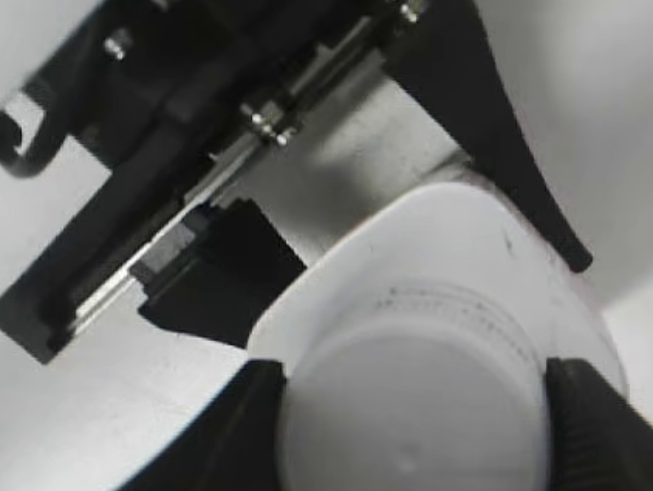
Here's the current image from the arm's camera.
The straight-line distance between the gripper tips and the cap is 2.6 cm.
